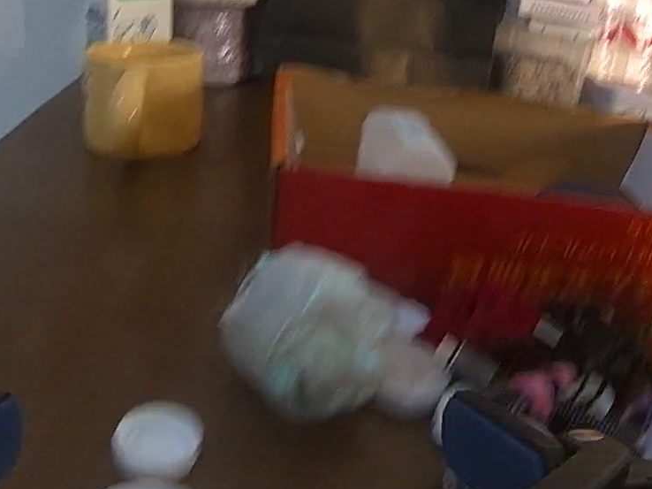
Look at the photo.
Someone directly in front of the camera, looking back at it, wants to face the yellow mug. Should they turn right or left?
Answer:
Right
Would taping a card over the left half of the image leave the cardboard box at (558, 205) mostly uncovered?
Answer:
Yes
